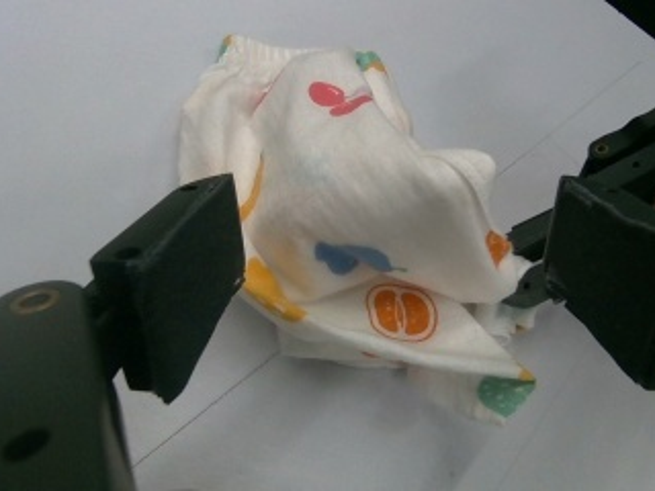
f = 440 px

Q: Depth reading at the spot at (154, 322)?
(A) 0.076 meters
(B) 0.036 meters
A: (A) 0.076 meters
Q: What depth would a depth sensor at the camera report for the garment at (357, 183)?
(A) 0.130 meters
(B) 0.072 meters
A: (A) 0.130 meters
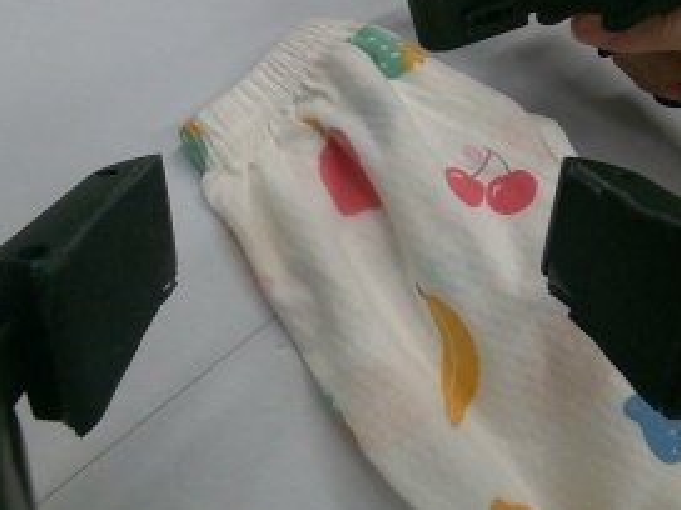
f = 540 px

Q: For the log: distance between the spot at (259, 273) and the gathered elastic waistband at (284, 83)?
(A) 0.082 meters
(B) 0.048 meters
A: (A) 0.082 meters
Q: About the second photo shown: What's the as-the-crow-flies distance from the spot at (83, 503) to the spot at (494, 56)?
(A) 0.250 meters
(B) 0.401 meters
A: (A) 0.250 meters
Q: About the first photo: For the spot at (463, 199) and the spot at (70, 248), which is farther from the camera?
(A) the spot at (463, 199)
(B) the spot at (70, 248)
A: (B) the spot at (70, 248)
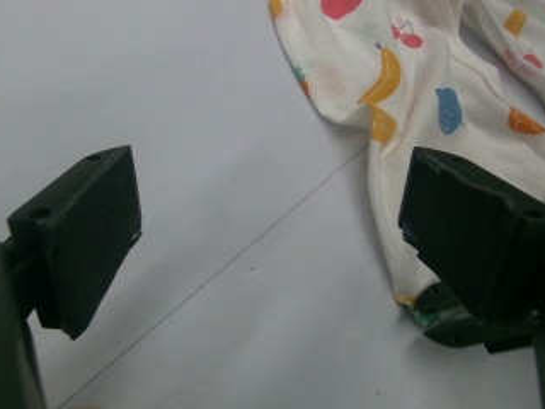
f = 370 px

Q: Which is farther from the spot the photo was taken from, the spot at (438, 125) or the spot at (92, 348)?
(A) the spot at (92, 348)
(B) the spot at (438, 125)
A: (B) the spot at (438, 125)
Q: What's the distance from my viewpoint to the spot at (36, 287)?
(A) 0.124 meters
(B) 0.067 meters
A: (B) 0.067 meters
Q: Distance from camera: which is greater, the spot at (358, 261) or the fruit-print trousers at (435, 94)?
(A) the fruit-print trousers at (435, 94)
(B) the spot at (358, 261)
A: (A) the fruit-print trousers at (435, 94)
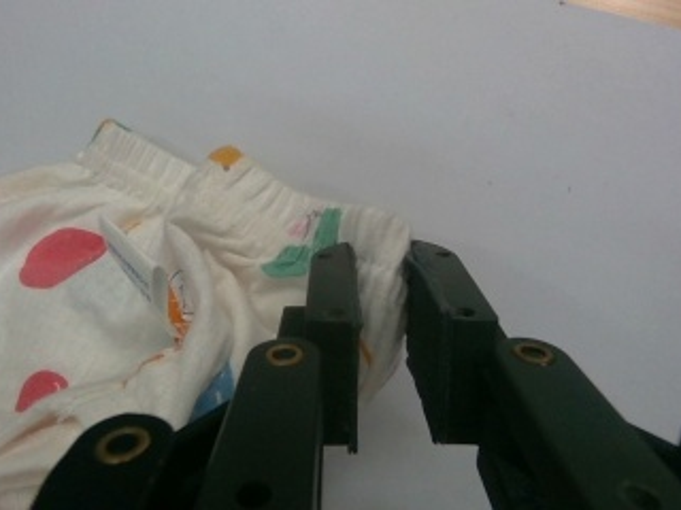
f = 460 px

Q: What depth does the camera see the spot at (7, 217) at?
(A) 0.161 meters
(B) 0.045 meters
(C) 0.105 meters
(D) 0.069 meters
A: (A) 0.161 meters
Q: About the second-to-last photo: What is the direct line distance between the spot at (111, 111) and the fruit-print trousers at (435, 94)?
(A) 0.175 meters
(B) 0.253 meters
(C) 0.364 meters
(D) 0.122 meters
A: (A) 0.175 meters
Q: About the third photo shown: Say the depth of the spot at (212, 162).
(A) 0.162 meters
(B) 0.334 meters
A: (A) 0.162 meters
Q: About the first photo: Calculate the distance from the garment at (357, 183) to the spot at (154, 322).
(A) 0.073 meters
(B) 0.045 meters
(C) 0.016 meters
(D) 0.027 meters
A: (A) 0.073 meters
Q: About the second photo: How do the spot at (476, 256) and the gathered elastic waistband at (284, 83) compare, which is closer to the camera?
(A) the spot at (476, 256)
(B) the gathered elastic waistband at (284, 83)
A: (A) the spot at (476, 256)
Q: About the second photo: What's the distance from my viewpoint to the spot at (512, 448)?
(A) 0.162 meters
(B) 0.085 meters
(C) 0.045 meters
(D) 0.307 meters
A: (A) 0.162 meters
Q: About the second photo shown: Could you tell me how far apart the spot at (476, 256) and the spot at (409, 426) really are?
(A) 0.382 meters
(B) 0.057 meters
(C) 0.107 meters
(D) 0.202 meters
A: (B) 0.057 meters
